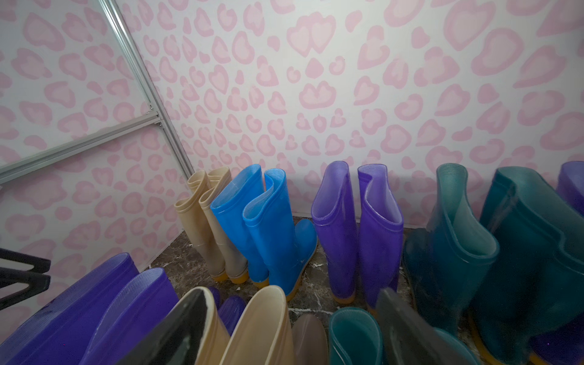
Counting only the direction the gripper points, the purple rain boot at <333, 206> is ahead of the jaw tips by twenty-one centimetres.
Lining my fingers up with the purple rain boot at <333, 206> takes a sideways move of seven centimetres right.
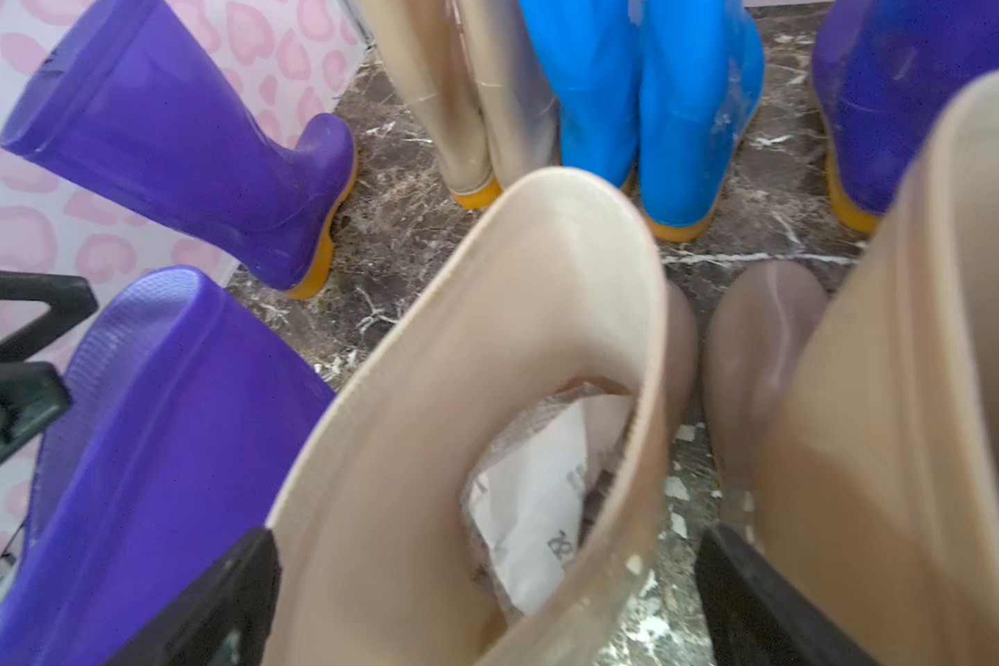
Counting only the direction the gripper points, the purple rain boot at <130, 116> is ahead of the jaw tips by thirty centimetres.
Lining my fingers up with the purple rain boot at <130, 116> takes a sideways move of twenty-six centimetres left.
